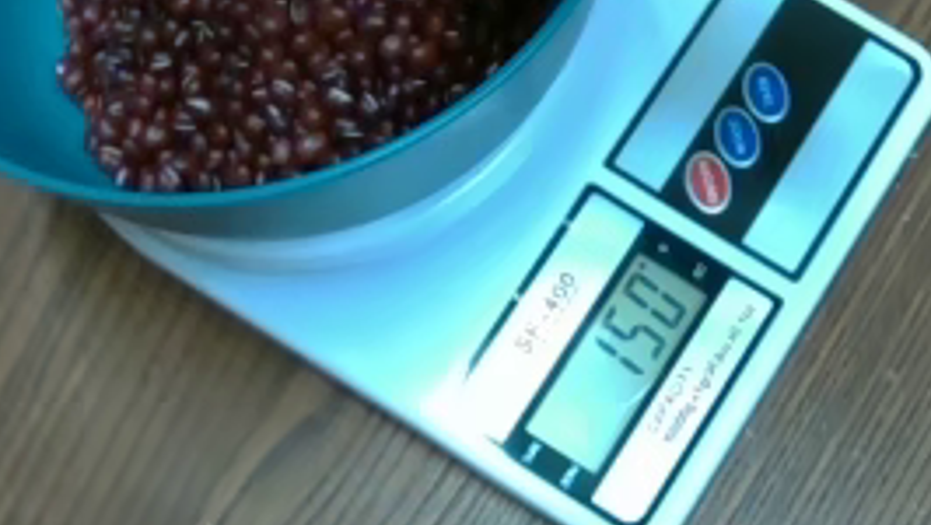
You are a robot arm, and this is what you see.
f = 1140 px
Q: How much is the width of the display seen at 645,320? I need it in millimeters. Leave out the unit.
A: 21
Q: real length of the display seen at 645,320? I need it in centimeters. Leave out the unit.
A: 5
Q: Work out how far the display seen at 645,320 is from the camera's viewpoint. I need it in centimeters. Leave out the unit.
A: 28
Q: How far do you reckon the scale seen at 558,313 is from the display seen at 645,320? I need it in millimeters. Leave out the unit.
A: 21
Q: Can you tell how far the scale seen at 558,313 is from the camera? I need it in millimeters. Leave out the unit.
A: 277
